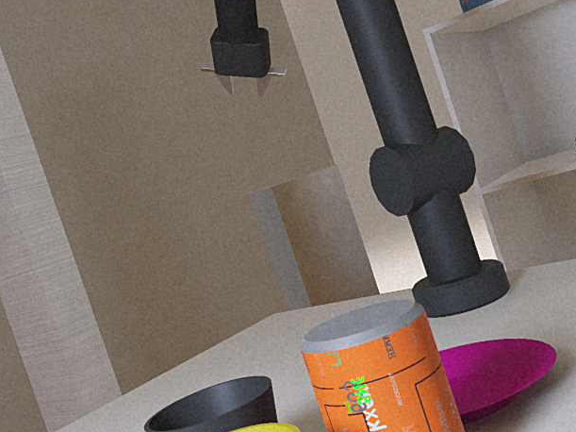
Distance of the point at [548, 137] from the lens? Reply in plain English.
1.62 m or so.

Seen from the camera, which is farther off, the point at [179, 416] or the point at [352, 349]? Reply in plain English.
I'd go with the point at [179, 416].

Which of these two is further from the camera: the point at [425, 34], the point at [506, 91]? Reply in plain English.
It's the point at [506, 91].

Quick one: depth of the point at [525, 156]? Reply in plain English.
Maybe 1.66 m.

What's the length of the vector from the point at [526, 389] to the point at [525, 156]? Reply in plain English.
1.18 m or so.

